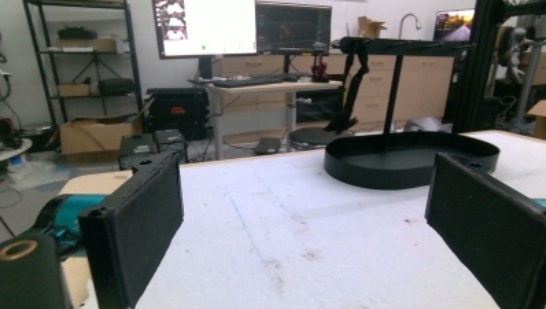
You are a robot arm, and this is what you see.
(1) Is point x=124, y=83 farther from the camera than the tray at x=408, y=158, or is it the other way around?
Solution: point x=124, y=83
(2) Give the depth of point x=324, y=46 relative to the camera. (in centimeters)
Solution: 199 cm
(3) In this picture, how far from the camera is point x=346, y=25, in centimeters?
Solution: 332 cm
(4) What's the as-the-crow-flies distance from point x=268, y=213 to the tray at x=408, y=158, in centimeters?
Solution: 30 cm
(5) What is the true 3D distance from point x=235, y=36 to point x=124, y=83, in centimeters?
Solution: 140 cm
